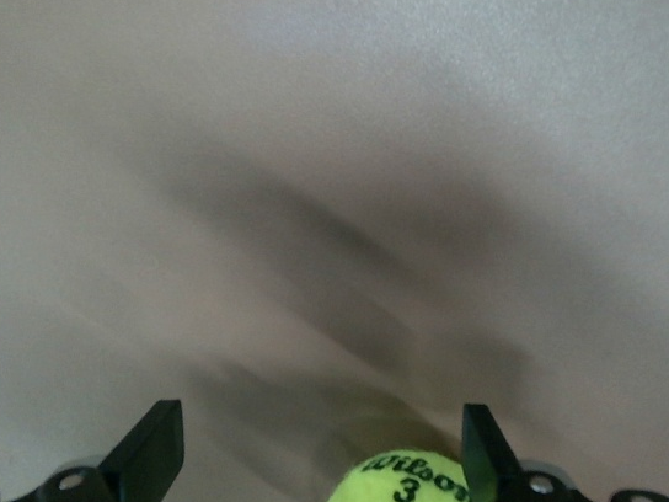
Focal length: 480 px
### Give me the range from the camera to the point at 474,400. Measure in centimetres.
about 16.5 centimetres

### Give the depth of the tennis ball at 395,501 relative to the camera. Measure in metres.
about 0.148 metres

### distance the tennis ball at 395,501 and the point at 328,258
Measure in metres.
about 0.079 metres

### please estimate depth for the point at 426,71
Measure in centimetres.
about 13.4 centimetres

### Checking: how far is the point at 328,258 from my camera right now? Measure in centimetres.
about 15.9 centimetres

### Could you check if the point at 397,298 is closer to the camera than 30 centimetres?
yep

